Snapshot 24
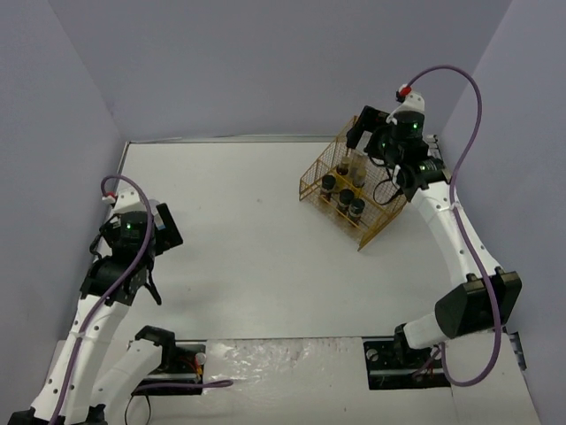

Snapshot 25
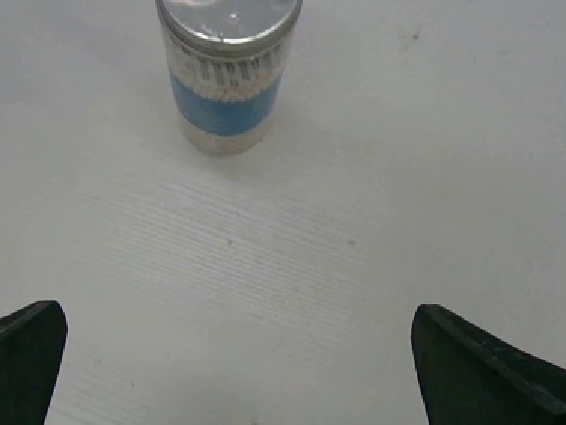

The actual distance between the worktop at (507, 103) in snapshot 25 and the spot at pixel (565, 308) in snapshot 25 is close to 13.6 centimeters.
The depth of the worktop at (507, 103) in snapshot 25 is 39.2 centimeters.
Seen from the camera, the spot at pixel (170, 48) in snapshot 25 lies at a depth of 24.7 centimeters.
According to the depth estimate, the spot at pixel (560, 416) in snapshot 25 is 7.8 centimeters from the camera.
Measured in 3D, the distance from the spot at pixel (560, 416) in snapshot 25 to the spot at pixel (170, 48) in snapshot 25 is 21.1 centimeters.
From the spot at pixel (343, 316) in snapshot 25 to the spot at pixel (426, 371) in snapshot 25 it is 21.9 centimeters.
